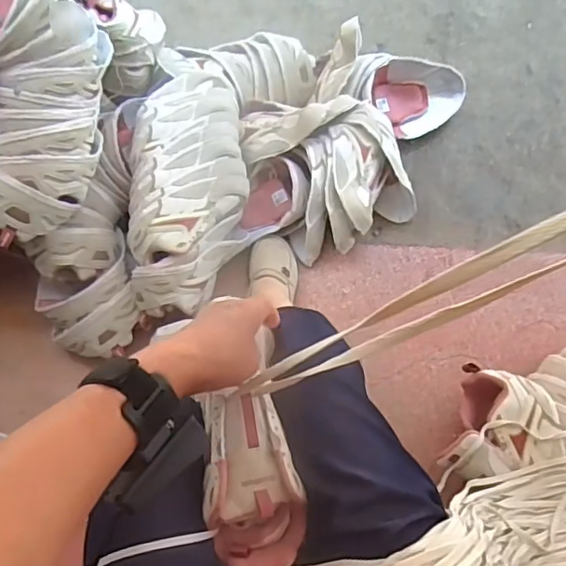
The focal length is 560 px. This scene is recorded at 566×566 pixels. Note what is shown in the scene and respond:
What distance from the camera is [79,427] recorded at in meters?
0.30

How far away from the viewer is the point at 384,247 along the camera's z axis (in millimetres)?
1067

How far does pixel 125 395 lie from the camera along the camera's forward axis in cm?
32.3

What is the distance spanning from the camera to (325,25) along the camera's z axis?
4.732ft

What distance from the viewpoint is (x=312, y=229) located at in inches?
39.33

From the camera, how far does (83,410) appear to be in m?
0.31

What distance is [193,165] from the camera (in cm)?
94.9

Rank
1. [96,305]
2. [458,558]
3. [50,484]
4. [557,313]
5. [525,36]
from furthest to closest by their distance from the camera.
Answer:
[525,36], [557,313], [96,305], [458,558], [50,484]

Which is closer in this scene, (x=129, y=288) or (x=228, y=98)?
(x=129, y=288)

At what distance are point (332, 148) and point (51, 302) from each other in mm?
559

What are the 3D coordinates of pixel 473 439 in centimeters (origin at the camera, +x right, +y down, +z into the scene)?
(26.0, 21.4, 76.6)

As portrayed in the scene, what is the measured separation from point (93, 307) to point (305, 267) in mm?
375

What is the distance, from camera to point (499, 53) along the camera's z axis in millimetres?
1397

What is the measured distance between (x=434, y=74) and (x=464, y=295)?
0.50 meters

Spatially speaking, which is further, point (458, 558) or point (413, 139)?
point (413, 139)

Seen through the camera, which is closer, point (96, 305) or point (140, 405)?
point (140, 405)

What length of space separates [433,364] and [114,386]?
726mm

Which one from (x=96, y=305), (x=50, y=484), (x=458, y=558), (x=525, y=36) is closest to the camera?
(x=50, y=484)

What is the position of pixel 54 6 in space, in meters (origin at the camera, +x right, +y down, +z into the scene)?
(-0.373, -0.452, 0.917)

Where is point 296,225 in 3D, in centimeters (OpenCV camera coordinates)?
(2.4, -10.3, 101.5)

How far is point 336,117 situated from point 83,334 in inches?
23.22

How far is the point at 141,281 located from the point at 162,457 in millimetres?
554

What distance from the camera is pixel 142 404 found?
326 millimetres
